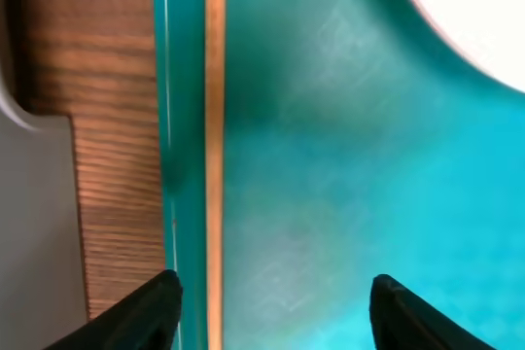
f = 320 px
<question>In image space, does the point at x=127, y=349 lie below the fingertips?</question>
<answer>Yes.</answer>
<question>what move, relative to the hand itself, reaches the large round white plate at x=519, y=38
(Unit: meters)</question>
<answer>Move the gripper 0.091m right, 0.067m up and 0.056m forward.</answer>
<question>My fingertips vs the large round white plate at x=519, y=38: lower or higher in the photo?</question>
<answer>The fingertips are lower in the photo.</answer>
